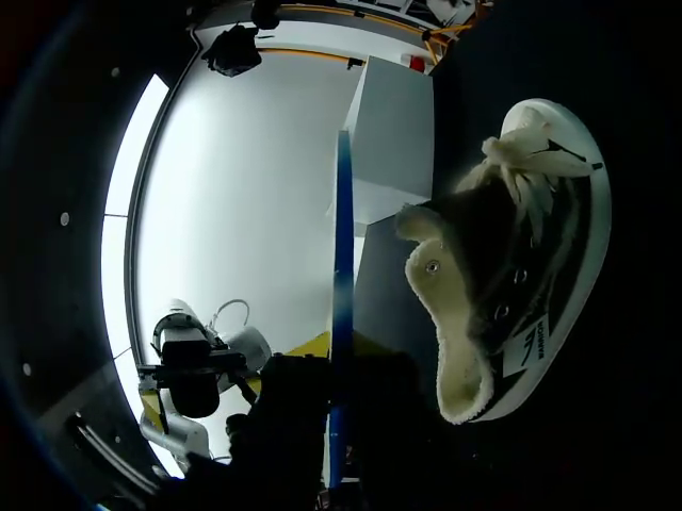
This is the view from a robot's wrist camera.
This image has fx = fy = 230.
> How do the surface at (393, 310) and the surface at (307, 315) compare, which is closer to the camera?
the surface at (393, 310)
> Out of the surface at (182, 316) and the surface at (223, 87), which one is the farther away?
the surface at (223, 87)
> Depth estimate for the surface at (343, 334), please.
8.4 cm
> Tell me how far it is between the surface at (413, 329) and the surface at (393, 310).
9.0 cm
